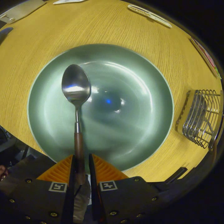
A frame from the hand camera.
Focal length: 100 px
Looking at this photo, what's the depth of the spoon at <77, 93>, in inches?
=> 5.3 in
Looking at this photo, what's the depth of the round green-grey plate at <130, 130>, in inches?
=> 6.3 in
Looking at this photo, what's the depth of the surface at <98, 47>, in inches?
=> 4.6 in
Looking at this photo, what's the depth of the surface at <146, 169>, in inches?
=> 7.8 in
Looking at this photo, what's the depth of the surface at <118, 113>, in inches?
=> 6.1 in
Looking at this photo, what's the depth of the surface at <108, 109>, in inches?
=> 6.0 in
